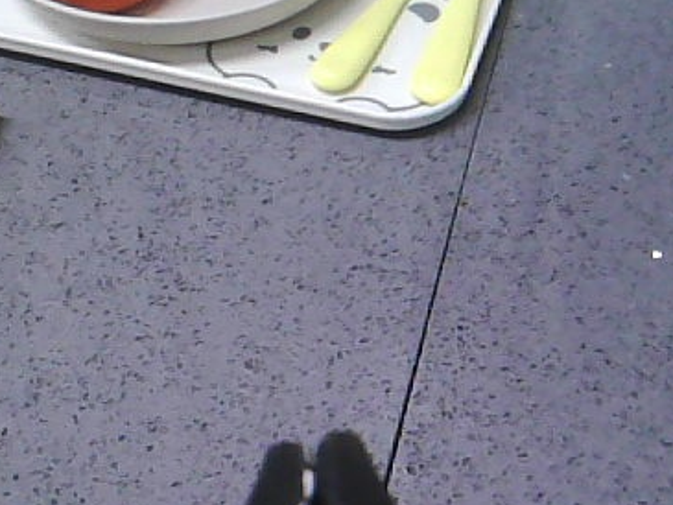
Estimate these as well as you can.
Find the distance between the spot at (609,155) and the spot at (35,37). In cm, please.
28 centimeters.
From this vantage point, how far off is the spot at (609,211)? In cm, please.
37 centimeters.
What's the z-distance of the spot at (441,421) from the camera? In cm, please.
31 centimeters.
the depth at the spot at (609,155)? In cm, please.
39 centimeters.
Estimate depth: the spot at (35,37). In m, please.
0.44 meters.
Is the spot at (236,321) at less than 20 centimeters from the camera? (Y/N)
N.
